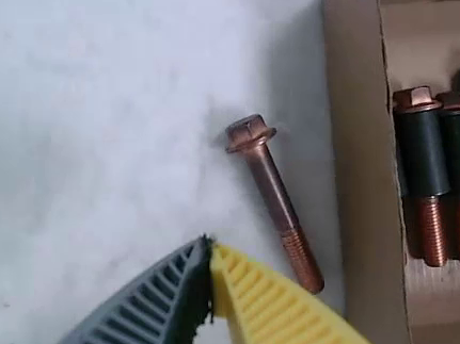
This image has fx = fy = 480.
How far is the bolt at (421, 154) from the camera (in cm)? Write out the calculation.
Physical span: about 7.8 cm
Edges: (414, 87), (435, 267)
Span in pixels = sqrt((435 - 414)^2 + (267 - 87)^2) = 181 px
Distance = focal length * physical span / span in pixels = 480 * 7.8 / 181 = 20.7 cm
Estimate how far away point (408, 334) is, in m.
0.165
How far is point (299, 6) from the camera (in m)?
0.213
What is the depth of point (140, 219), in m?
0.196
